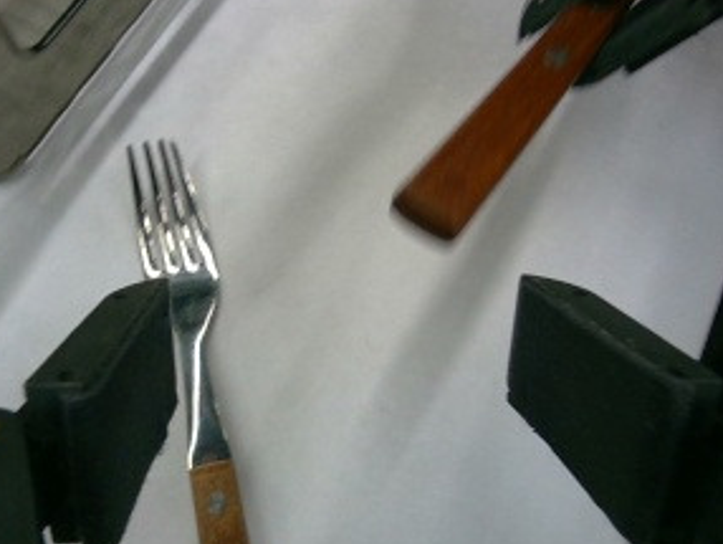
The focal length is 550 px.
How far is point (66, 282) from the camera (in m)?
0.186
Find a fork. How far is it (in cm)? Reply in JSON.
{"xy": [173, 223], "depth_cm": 19.3}
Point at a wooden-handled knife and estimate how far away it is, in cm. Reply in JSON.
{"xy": [441, 198], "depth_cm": 12.0}
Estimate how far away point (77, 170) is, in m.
0.196
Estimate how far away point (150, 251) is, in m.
0.190
